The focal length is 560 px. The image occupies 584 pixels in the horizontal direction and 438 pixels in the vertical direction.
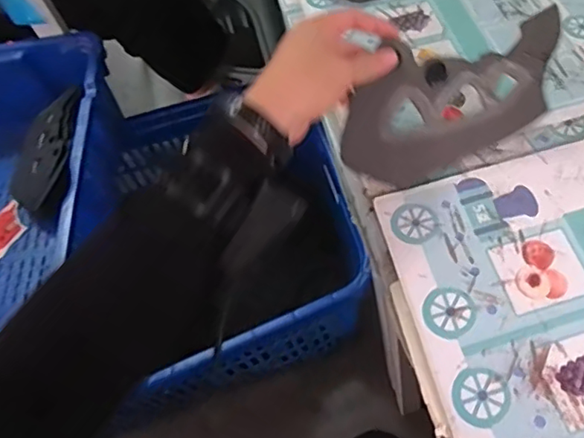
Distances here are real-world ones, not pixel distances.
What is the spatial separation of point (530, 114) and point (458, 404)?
0.257 metres

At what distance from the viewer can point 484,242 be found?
443 mm

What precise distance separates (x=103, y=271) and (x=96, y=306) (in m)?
0.023

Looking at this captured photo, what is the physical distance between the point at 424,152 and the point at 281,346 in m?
0.601

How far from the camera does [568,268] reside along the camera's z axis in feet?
1.371

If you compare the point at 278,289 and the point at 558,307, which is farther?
the point at 278,289

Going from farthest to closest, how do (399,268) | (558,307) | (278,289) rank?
(278,289) > (399,268) > (558,307)

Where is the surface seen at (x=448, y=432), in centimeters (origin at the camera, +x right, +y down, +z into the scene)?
(10.9, 14.5, 37.8)

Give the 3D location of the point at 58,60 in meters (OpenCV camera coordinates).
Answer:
(-0.395, -0.282, 1.060)

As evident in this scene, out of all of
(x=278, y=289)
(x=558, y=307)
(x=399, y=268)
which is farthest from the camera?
(x=278, y=289)

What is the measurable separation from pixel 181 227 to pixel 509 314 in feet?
0.817

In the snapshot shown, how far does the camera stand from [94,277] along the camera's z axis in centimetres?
41.0

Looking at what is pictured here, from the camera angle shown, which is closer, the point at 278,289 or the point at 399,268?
the point at 399,268

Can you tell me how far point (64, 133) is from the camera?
3.253ft

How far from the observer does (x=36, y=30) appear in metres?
1.042

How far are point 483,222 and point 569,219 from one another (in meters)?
0.073

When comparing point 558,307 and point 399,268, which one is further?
point 399,268

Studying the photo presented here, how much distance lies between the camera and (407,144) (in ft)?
1.587

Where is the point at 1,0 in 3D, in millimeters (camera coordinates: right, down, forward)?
(-443, -348, 961)

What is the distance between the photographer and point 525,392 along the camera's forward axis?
37.8cm

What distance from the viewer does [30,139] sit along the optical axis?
103.9cm

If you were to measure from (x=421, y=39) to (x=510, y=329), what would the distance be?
34.1 centimetres

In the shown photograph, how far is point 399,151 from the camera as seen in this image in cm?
48.5
